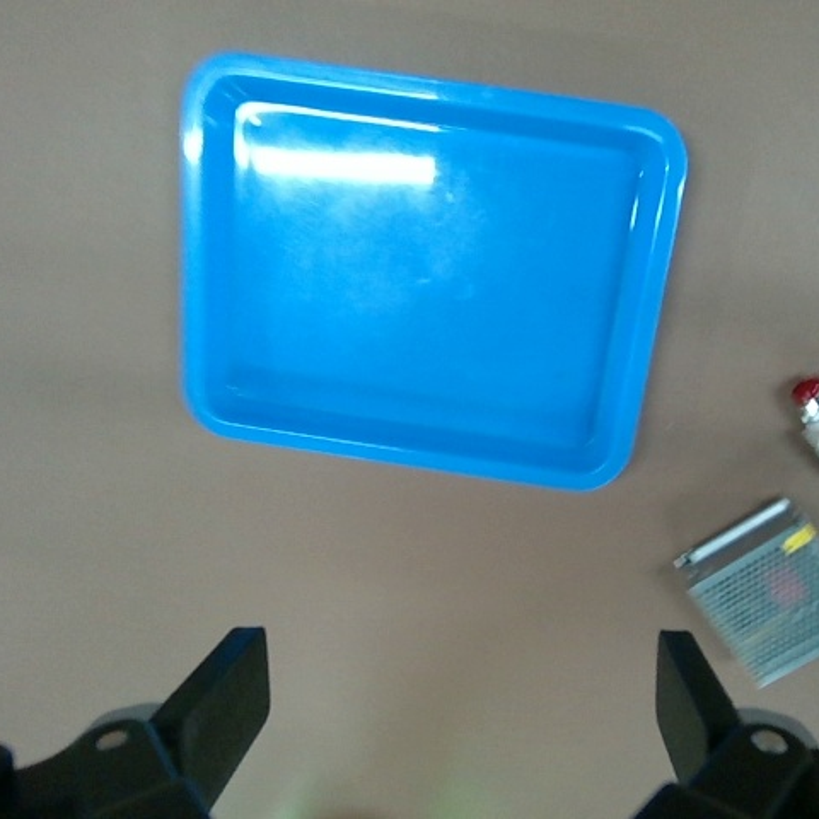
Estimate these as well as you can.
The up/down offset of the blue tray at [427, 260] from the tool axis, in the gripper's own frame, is 14.8 cm up.
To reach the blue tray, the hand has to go left.
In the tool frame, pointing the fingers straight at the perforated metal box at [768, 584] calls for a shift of 21.1 cm right and 9.4 cm down.
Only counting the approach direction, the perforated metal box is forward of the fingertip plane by 32.9 cm.
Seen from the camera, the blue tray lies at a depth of 48.0 cm.
